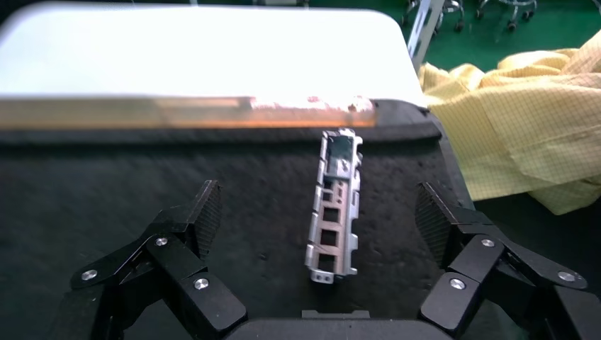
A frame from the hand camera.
In terms of distance to the camera, which is greater: pixel (576, 150) or pixel (352, 268)?

Pixel (576, 150)

Find the distance between pixel (261, 173) and the camera. In cm, please. No need to be exact.

Roughly 28 cm

camera to pixel (425, 282) distance pls
In cm, please. No need to be exact.

Roughly 24 cm

